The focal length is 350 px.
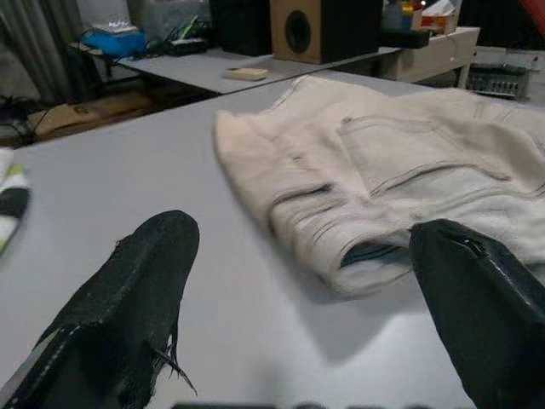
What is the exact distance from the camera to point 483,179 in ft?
1.183

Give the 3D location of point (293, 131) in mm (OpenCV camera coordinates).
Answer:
(29, -107, 501)

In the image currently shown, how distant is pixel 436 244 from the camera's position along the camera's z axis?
8.9 cm

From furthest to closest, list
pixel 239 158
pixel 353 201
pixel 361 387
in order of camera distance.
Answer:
pixel 239 158 > pixel 353 201 > pixel 361 387

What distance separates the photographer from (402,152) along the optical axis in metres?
0.403

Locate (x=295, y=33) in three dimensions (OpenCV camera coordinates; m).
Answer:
(0.066, -0.499, 1.004)

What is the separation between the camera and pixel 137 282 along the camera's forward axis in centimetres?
6.6

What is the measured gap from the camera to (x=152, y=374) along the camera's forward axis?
74mm

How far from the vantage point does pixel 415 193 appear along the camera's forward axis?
35.7 cm

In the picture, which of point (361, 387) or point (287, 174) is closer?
point (361, 387)

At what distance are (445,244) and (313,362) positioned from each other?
0.178m

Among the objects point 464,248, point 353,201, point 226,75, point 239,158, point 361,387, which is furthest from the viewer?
point 226,75

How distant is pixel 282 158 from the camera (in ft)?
1.431

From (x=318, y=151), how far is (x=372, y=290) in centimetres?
21.2

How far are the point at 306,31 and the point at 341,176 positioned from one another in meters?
0.741

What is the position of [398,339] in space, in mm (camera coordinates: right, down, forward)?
(89, 94, 246)

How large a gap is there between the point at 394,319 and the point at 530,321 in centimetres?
21.4

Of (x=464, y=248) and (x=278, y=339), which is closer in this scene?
(x=464, y=248)

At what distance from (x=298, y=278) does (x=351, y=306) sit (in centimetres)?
5.0

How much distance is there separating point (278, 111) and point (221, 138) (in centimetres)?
12.3

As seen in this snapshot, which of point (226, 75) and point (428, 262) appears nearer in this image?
point (428, 262)

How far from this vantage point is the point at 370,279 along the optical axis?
28.7 centimetres

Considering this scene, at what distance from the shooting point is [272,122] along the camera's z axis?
0.559m
